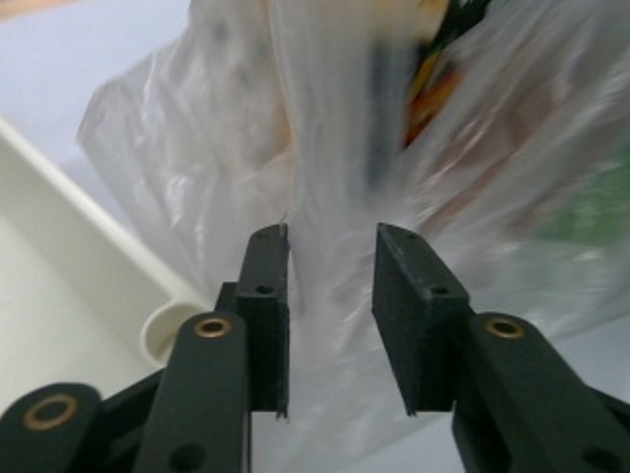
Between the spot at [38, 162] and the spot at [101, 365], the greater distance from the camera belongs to the spot at [101, 365].
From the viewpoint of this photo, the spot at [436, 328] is 7.5cm away.
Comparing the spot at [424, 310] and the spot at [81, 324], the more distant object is the spot at [81, 324].
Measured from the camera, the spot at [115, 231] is 11.0cm away.
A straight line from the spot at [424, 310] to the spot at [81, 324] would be 15.4cm long.
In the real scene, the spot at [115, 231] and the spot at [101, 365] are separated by 8.0cm, point to point.
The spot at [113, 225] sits 11.1cm from the camera.
